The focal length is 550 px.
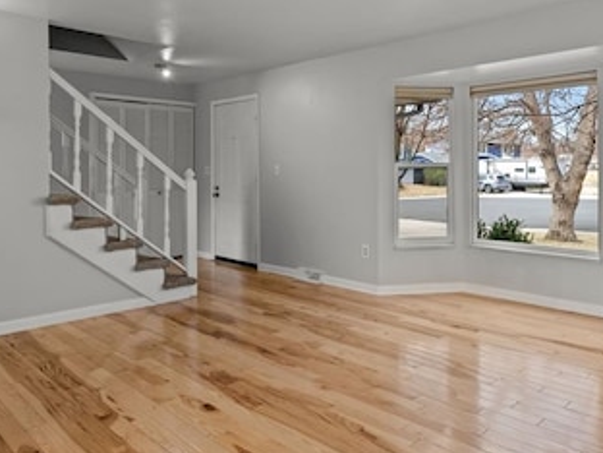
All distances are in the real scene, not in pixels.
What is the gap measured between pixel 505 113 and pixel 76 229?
3.80 meters

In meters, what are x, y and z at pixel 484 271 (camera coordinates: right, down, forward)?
(1.73, 0.42, 5.01)

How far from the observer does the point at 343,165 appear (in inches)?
216

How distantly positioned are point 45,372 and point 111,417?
0.89 meters

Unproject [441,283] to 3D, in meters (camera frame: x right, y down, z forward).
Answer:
(1.37, 0.54, 5.22)

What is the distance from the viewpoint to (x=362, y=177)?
528cm

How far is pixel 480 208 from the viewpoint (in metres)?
5.07

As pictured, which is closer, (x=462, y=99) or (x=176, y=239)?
(x=462, y=99)

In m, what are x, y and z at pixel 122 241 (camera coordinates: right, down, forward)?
(-1.49, 0.09, 5.10)

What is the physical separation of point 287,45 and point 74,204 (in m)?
2.26

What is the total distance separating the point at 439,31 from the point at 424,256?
6.92 feet

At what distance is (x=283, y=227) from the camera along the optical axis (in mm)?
6344

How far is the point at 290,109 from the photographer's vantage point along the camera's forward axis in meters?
6.06

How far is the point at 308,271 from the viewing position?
6.00m

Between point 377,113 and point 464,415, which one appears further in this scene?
point 377,113

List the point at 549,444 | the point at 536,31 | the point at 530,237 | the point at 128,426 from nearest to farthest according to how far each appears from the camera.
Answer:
1. the point at 549,444
2. the point at 128,426
3. the point at 536,31
4. the point at 530,237

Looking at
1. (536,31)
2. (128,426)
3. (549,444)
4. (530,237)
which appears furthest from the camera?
(530,237)

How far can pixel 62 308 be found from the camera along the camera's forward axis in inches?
189

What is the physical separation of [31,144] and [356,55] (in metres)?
2.85

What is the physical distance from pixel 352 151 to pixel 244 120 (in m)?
2.00

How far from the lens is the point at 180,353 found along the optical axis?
390cm

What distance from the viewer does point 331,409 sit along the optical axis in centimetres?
289

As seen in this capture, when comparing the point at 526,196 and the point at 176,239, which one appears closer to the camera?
the point at 526,196
